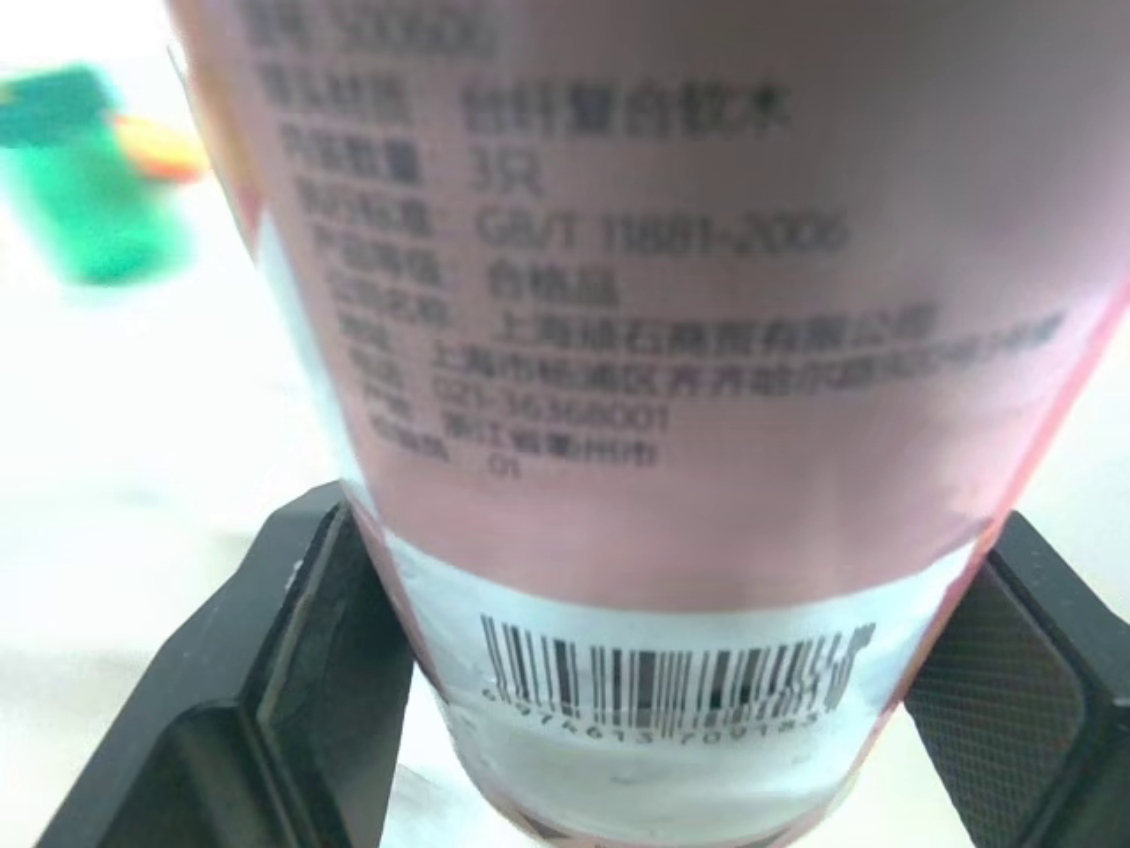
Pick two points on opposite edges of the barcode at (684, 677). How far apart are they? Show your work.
Actual size ~ 3.0 cm
Endpoints: (495, 673), (848, 681)
Size in pixels = sqrt((848 - 495)**2 + (681 - 673)**2) = 353 px
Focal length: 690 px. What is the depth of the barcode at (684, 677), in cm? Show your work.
Depth = focal length * actual size / size in pixels = 690 * 3.0 / 353 = 5.9 cm
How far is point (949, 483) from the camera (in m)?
0.051
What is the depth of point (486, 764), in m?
0.072
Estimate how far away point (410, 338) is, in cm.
4.6
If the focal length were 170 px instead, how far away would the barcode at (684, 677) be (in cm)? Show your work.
Depth = focal length * actual size / size in pixels = 170 * 3.0 / 353 = 1.4 cm
